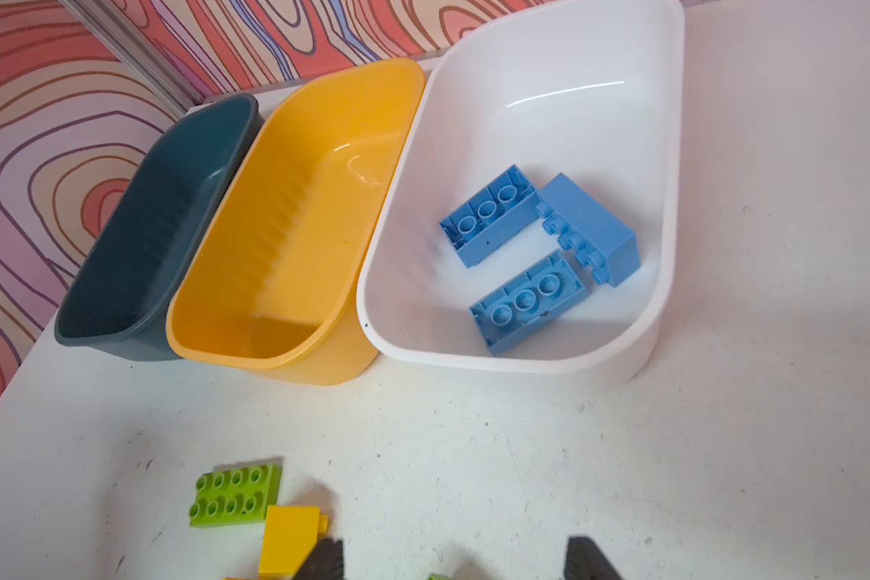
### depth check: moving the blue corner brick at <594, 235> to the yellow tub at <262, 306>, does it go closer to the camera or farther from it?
farther

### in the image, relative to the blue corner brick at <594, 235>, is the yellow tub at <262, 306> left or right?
left

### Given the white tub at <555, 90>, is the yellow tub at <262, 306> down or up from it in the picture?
down

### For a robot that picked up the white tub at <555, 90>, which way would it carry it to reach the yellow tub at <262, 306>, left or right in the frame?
left

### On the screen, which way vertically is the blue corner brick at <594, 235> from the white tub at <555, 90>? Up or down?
down

